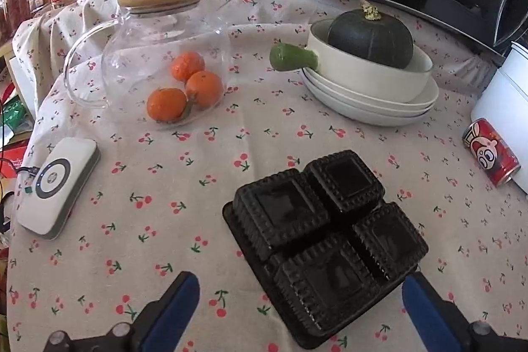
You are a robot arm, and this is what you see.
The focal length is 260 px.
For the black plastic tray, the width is 4.2 in.
